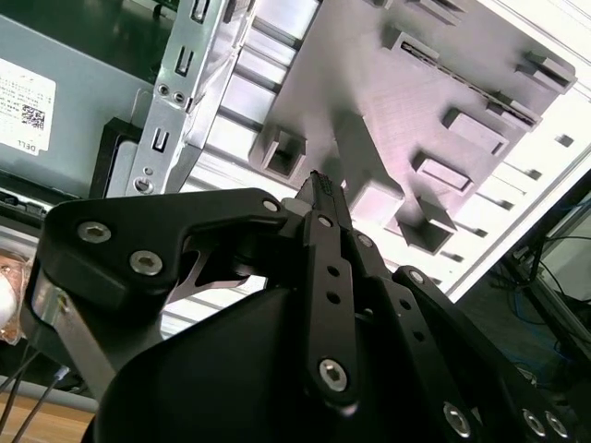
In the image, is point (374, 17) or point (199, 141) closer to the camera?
point (374, 17)

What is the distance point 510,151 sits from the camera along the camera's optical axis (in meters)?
0.351

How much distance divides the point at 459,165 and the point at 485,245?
0.118 meters

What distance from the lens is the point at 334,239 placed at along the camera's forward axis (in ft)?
0.376

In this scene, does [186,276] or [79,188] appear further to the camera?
[79,188]

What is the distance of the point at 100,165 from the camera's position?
0.176m

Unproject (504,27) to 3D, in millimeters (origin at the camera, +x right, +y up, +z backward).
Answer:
(167, 152, -287)

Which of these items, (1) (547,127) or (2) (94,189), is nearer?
(2) (94,189)

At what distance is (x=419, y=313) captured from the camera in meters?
0.097

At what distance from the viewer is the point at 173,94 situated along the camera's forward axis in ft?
0.510

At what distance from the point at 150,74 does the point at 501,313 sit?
1.795 m

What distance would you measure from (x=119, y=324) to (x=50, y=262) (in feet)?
0.062

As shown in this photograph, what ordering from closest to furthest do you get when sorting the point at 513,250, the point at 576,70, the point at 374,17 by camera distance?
the point at 374,17 < the point at 576,70 < the point at 513,250

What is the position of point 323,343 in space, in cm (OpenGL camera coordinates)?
(0.6, -2.4, -7.1)

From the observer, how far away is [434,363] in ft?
0.261

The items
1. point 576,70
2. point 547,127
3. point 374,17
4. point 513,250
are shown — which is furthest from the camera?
point 513,250

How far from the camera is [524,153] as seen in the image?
352 mm

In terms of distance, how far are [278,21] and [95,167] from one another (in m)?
0.195

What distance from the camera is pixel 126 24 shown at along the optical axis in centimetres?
27.3

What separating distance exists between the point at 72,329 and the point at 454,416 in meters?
0.077

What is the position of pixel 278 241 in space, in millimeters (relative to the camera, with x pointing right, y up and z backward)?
(-5, -7, -114)

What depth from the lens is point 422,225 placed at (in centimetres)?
38.9

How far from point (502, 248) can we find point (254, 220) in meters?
0.396
